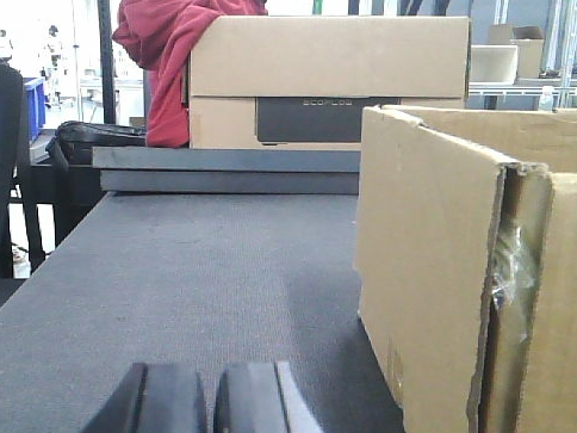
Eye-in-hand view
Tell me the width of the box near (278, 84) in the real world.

About 20.2 centimetres.

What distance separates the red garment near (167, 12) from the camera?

About 94.8 centimetres.

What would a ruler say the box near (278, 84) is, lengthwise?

About 43.3 centimetres.

